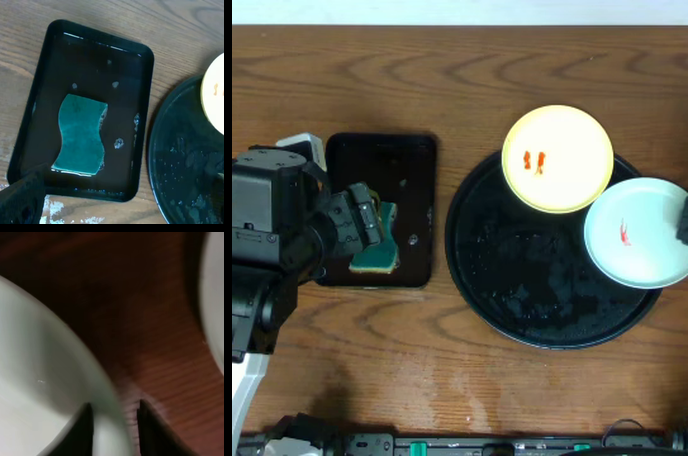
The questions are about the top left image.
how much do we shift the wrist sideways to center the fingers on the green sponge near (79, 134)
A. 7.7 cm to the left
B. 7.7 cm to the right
A
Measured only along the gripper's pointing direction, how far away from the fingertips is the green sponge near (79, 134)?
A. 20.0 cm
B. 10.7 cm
A
